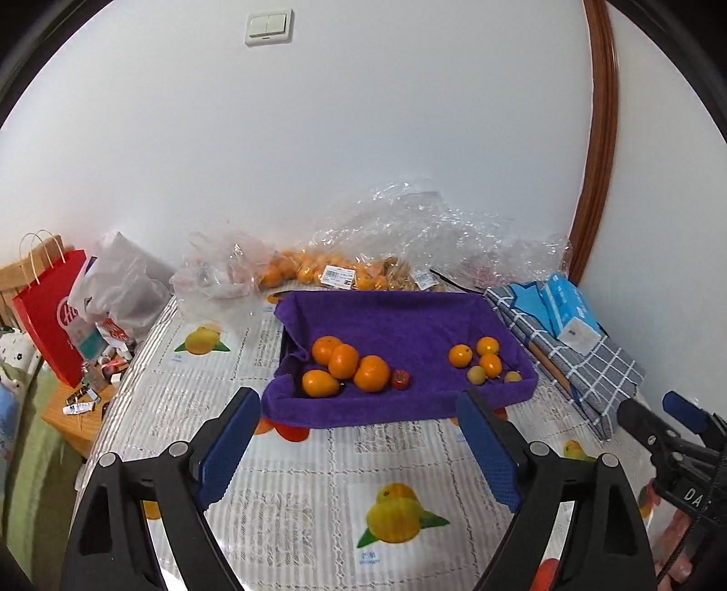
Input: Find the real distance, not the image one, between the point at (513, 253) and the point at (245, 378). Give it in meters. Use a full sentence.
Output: The distance separating the point at (513, 253) and the point at (245, 378) is roughly 0.591 meters.
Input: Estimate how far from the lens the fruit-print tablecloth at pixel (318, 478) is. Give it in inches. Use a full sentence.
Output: From where the picture was taken, the fruit-print tablecloth at pixel (318, 478) is about 9.4 inches away.
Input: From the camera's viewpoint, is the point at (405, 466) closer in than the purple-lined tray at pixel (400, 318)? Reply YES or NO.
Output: YES.
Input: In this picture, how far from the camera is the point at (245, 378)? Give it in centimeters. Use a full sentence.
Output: The estimated depth of the point at (245, 378) from the camera is 32.9 centimeters.
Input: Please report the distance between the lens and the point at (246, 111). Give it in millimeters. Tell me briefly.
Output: The point at (246, 111) sits 396 millimeters from the camera.
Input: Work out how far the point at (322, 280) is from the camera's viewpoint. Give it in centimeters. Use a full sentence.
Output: The camera sees the point at (322, 280) at a depth of 50.1 centimeters.
